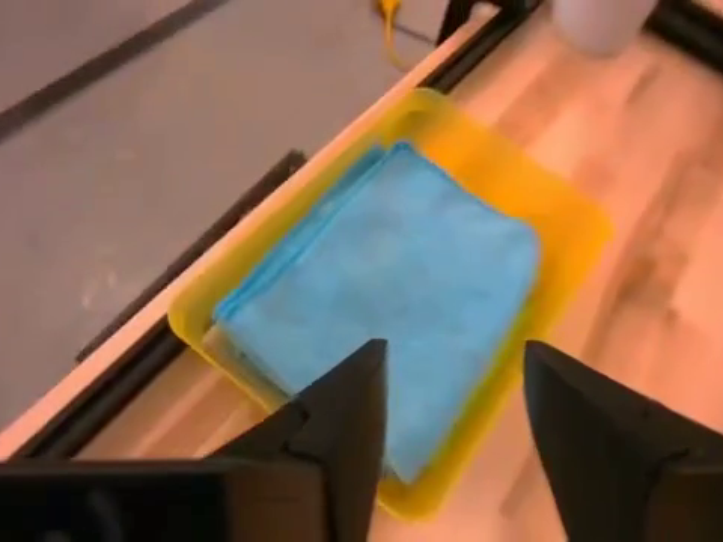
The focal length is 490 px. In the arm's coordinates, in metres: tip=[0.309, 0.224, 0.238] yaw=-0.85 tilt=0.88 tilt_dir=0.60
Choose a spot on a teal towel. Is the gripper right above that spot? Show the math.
Teal towel: at (402, 265)
Where the gripper would land: (374, 486)
Offset right in the image ≈ 0.009 m
Offset up in the image ≈ 0.127 m
Image right, in the arm's axes = (cos(yaw), sin(yaw)) = (cos(-0.85), sin(-0.85)) = (0.660, -0.751)
Image up, in the arm's axes = (-sin(yaw), cos(yaw)) = (0.751, 0.660)
Move = offset right × image right + offset up × image up = 0.009 × (0.660, -0.751) + 0.127 × (0.751, 0.660) = (0.101, 0.077) m
New position = tip + move = (0.309, 0.224) + (0.101, 0.077) = (0.410, 0.301) m
Distance to move = √(0.101² + 0.077²) = 0.127 m
Lined up (within 0.02 m)? 0.127 ≥ 0.02, so no
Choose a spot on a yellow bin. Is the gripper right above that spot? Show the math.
Yellow bin: at (479, 157)
Where the gripper would land: (374, 486)
Offset right in the image ≈ 0.080 m
Offset up in the image ≈ 0.268 m
Image right, in the arm's axes = (cos(yaw), sin(yaw)) = (cos(-0.85), sin(-0.85)) = (0.660, -0.751)
Image up, in the arm's axes = (-sin(yaw), cos(yaw)) = (0.751, 0.660)
Move = offset right × image right + offset up × image up = 0.080 × (0.660, -0.751) + 0.268 × (0.751, 0.660) = (0.254, 0.117) m
New position = tip + move = (0.309, 0.224) + (0.254, 0.117) = (0.563, 0.341) m
Distance to move = √(0.254² + 0.117²) = 0.280 m
Lined up (within 0.02 m)? 0.280 ≥ 0.02, so no
